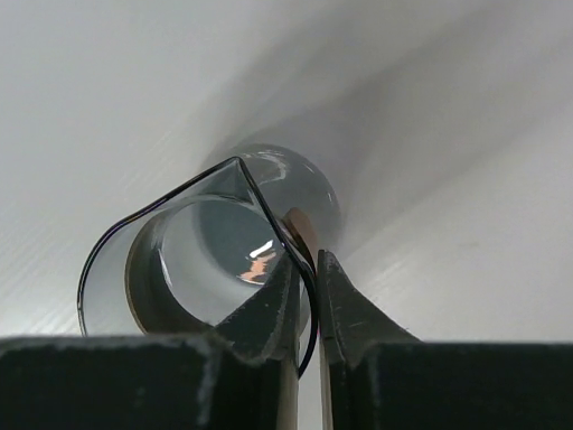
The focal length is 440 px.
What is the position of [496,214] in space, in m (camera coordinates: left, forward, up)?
(-0.117, 0.236, 0.000)

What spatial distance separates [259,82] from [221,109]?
0.03 m

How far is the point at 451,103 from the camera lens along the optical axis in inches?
9.03

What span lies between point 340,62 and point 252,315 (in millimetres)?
181

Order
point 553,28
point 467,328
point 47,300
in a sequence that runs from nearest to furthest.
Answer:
point 553,28
point 467,328
point 47,300

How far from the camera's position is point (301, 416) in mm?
274

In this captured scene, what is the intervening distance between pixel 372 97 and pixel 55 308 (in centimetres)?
23.3

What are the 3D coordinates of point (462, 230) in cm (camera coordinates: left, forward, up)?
(-9.9, 24.0, -0.8)

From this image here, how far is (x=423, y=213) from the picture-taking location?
24.1 centimetres

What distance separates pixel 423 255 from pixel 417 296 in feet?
0.08

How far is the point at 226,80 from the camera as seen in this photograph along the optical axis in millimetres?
245

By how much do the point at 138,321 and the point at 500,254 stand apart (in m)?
0.19

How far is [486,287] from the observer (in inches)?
9.56

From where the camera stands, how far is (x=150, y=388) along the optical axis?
1.30 inches

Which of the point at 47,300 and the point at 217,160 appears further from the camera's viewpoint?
the point at 47,300

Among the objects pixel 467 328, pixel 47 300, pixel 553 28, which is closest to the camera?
pixel 553 28

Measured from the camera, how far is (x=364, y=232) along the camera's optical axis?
24.8 centimetres

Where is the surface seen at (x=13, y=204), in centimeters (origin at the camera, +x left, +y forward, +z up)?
(16.7, 27.6, 0.7)

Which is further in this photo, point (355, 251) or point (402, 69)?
point (355, 251)

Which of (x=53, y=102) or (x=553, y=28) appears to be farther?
(x=53, y=102)

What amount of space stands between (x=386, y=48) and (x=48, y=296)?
0.25m

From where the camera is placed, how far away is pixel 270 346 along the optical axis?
0.235 feet

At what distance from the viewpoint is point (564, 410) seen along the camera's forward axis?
3.0 centimetres
